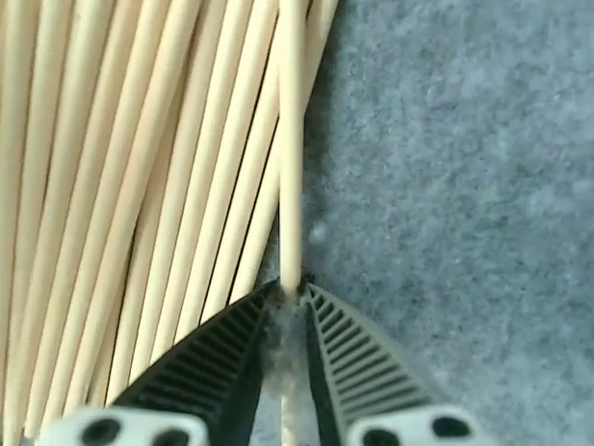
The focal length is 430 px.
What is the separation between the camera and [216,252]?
12.6 cm

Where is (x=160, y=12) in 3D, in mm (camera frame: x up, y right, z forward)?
(49, -32, 102)

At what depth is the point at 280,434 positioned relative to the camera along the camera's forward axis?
0.482 feet

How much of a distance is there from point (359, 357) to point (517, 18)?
0.273 ft

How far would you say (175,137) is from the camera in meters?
0.116

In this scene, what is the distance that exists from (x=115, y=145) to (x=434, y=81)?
0.083 metres

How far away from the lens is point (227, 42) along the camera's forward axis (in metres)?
0.104

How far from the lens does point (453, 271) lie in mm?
121

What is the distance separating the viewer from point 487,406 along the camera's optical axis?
136mm

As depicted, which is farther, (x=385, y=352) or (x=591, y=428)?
(x=591, y=428)

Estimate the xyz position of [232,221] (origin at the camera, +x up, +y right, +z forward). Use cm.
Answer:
(0.1, -1.8, 12.1)

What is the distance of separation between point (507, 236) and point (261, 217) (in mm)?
66

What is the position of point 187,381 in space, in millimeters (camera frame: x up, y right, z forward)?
(-33, -23, 90)

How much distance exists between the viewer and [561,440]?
13.8 centimetres

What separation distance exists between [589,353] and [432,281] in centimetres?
5.2

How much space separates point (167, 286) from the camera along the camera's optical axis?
132 millimetres

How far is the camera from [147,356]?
140mm

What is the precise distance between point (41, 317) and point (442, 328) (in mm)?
124

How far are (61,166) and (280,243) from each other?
0.207 feet

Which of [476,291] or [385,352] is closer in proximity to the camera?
[385,352]

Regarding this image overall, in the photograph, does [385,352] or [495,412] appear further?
[495,412]
